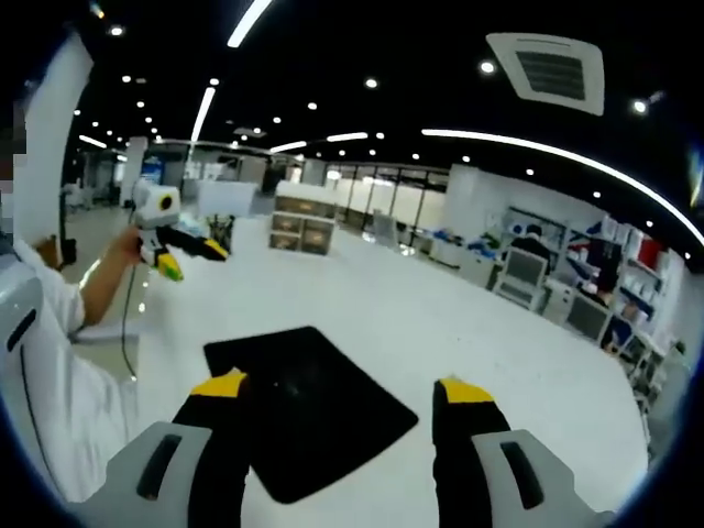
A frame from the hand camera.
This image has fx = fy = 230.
How far back from the lens is the spot at (476, 319)? A rough figure will do. Say it as you would aloud.
five hundred ninety-six millimetres
what is distance of the spot at (443, 233) to the camera
A rough figure will do. Say it as you would aloud.
three thousand two hundred seventy-two millimetres
Distance from camera: which is greater, the spot at (446, 274) or the spot at (411, 329)?
the spot at (446, 274)
